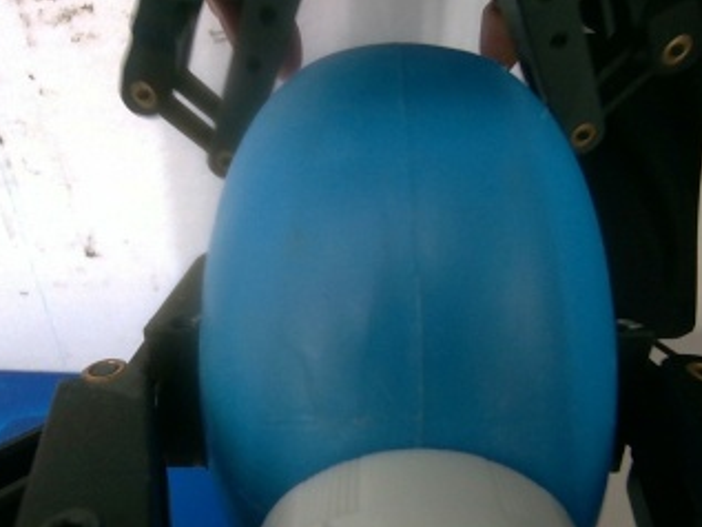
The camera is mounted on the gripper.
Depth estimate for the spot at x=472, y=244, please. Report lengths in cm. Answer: Approx. 6.5 cm.
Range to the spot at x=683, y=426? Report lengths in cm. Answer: Approx. 6.5 cm.
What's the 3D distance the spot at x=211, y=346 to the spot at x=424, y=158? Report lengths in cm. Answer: Approx. 4.1 cm.
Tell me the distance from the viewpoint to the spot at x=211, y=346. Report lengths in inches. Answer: Approx. 2.8 in.
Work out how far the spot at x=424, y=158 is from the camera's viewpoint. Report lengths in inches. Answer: Approx. 2.7 in.
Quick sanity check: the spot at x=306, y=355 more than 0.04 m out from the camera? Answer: Yes.
